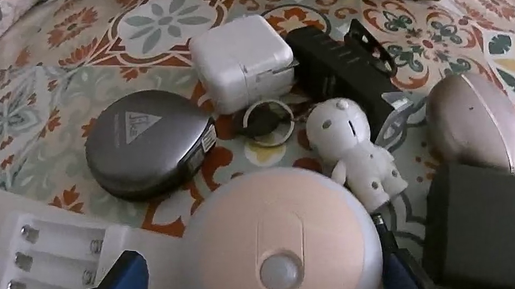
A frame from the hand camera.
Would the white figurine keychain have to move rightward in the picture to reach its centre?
No.
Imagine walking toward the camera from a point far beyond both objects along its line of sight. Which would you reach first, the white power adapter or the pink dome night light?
The white power adapter.
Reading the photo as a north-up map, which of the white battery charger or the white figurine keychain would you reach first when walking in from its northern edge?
The white figurine keychain.
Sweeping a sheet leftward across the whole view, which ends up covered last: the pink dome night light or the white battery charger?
The white battery charger.
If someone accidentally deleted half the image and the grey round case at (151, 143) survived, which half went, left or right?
Right.
